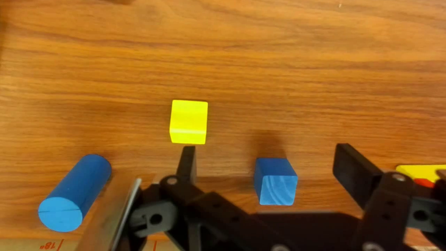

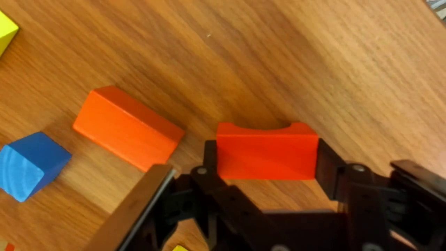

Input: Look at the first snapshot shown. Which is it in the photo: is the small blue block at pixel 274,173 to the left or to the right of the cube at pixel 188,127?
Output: right
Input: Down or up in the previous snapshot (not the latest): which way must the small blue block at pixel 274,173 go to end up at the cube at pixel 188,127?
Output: up
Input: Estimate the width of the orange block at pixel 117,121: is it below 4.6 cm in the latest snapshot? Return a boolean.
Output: True
